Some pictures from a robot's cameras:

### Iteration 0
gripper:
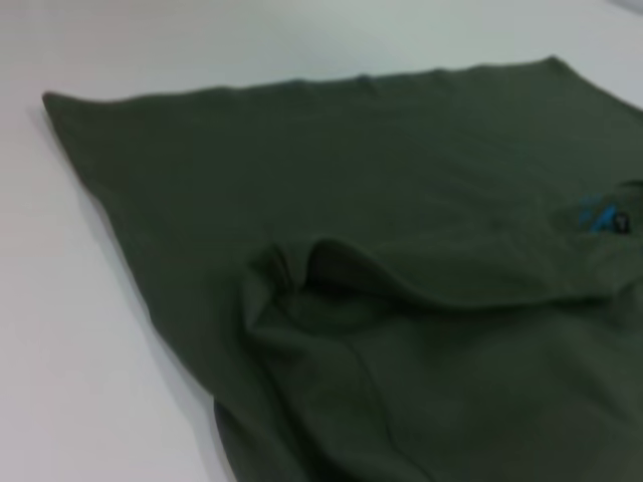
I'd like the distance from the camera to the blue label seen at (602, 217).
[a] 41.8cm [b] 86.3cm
[a]
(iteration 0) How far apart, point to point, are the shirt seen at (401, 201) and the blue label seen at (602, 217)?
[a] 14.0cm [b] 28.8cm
[a]
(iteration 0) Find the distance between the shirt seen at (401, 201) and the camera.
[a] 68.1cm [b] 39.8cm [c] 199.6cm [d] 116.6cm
[b]

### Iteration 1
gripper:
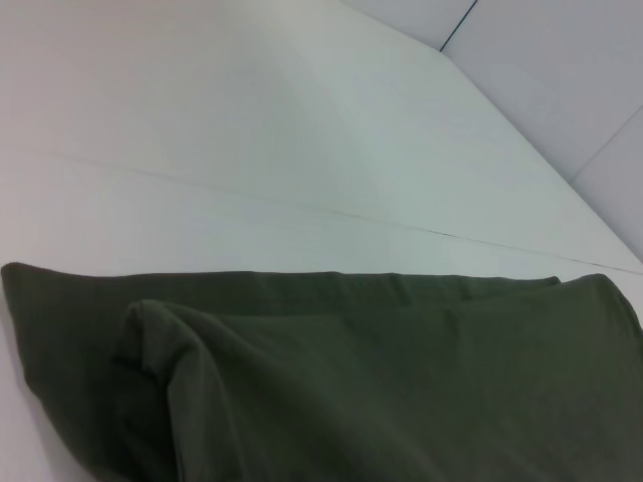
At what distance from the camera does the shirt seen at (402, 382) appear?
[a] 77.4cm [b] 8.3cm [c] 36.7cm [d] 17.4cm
[c]

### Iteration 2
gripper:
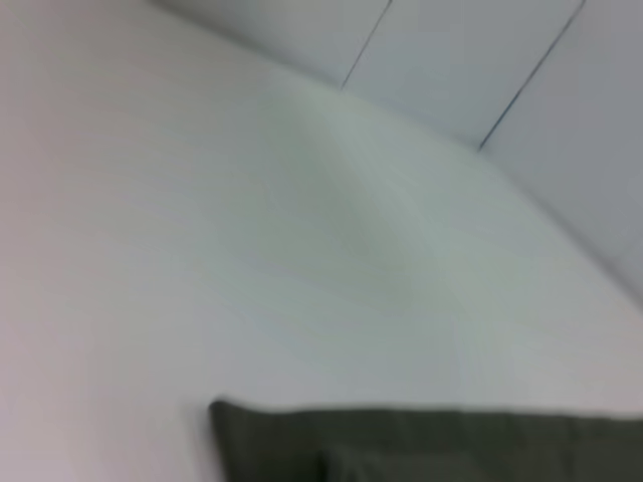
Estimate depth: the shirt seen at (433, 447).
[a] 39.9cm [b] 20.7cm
[a]
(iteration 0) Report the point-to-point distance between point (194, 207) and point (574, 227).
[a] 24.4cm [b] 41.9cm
[a]

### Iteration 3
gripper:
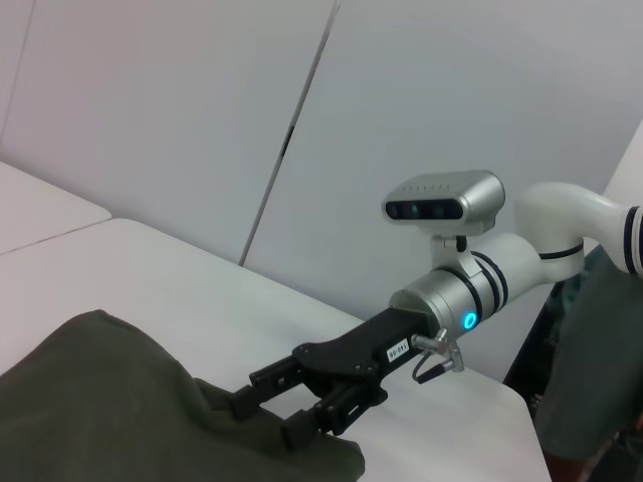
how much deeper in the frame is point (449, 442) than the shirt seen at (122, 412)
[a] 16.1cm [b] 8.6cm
[a]
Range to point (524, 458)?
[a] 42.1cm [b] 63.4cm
[b]
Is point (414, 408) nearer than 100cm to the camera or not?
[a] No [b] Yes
[b]
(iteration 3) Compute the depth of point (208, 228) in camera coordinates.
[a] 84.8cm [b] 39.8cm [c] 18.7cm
[a]
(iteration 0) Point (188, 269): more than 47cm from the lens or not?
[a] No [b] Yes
[a]
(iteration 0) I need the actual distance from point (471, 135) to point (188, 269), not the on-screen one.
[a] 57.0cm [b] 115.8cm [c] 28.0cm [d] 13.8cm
[c]
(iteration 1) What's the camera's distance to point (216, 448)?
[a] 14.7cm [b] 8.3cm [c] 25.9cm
[c]
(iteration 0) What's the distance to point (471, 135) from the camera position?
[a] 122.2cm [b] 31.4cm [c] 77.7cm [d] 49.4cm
[d]
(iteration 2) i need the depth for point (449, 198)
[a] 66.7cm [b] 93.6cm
[b]
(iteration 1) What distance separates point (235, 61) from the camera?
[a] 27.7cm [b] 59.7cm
[b]
